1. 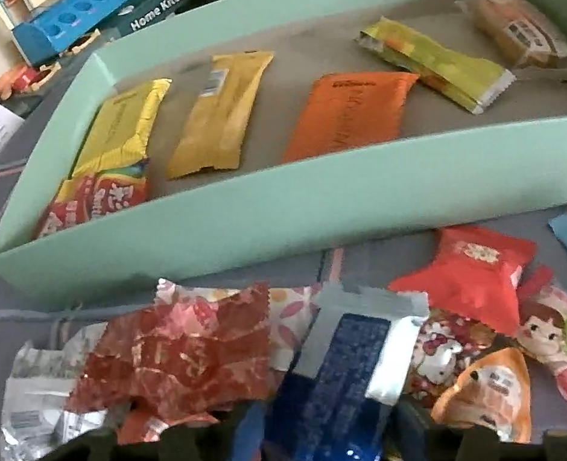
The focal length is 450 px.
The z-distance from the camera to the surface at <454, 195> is 191 millimeters.
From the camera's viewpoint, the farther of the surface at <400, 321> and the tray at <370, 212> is the tray at <370, 212>.
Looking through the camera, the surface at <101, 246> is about 209 millimeters away.
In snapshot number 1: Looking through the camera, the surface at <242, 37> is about 365 millimeters away.
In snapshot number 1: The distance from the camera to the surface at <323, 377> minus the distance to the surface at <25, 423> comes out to -35 millimeters.
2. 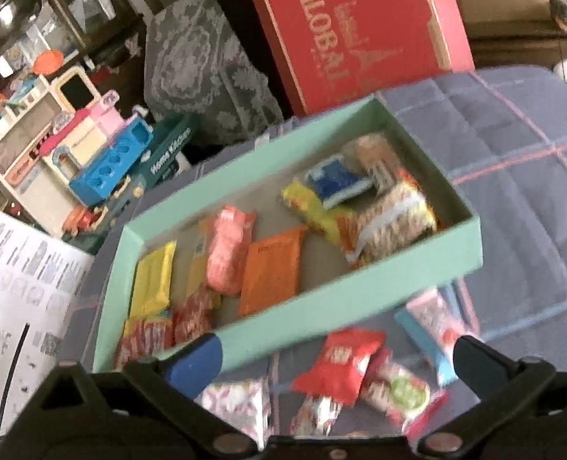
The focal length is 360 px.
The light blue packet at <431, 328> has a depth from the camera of 234 millimeters.
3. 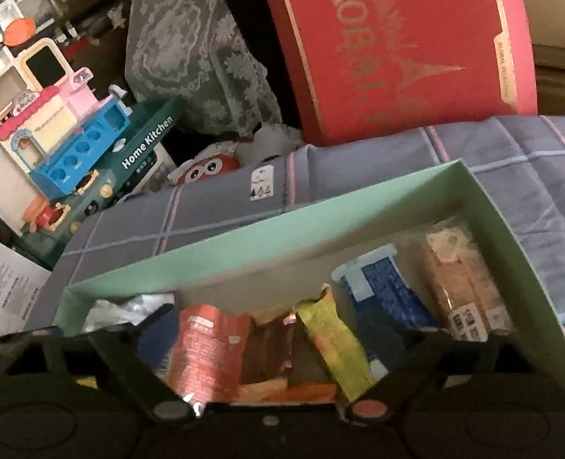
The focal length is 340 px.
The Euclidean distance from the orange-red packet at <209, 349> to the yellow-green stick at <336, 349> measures 96 millimeters.
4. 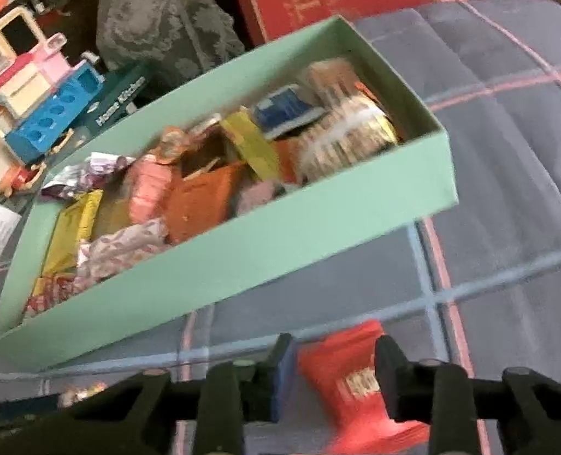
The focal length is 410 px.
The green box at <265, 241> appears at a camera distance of 237 millimeters.
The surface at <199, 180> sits 322 millimeters from the camera.
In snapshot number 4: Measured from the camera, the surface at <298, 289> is 248 millimeters away.
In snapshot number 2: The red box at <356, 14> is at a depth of 523 millimeters.
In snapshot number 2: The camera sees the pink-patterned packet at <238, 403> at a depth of 271 millimeters.
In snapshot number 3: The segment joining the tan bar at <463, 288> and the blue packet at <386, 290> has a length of 53 millimeters.
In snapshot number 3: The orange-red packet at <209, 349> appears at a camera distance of 237 millimeters.
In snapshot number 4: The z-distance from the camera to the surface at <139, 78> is 974 millimeters.
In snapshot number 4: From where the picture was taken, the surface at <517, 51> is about 311 millimeters away.
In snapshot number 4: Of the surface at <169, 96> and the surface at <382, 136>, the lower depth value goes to the surface at <382, 136>.
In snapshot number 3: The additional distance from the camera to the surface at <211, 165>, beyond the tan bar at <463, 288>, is 506 millimeters.
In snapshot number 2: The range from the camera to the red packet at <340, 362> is 240 millimeters.
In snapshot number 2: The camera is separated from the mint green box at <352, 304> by 266 millimeters.
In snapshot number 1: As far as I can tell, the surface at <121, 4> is 879 millimeters from the camera.
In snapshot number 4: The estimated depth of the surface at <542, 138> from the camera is 236 millimeters.
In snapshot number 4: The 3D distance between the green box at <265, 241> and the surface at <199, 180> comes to 113 millimeters.
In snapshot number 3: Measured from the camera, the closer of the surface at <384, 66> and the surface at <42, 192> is the surface at <384, 66>.
